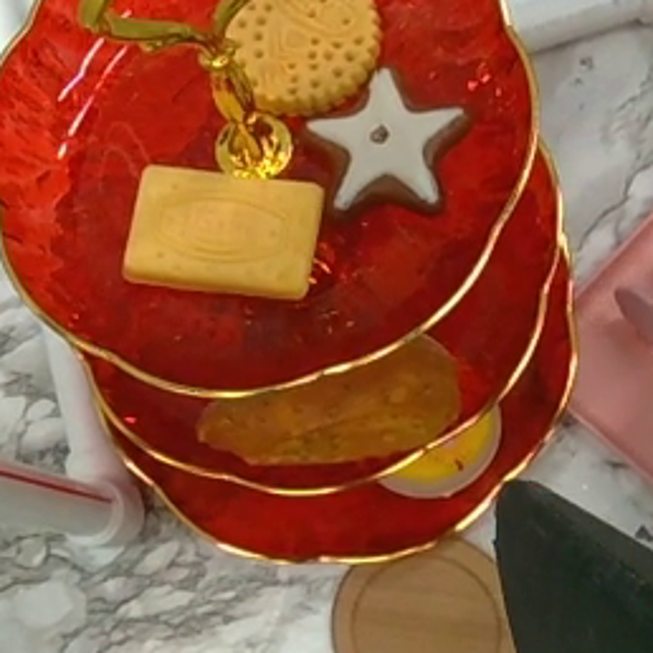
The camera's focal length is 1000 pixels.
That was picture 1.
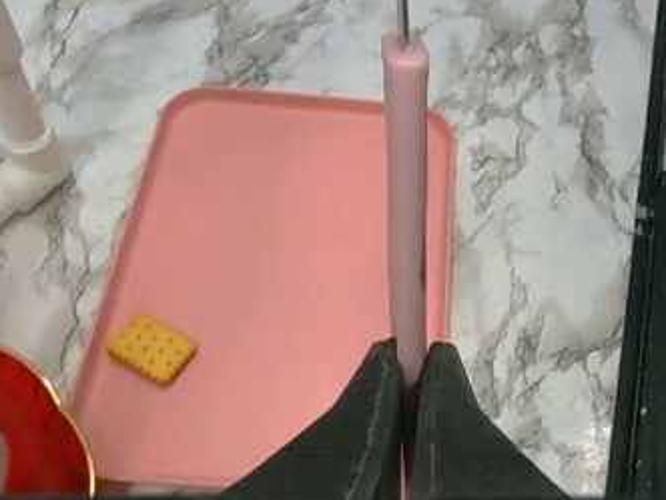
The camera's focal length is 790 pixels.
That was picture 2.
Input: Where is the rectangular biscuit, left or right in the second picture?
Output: Left
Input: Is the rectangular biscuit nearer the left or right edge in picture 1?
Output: Left
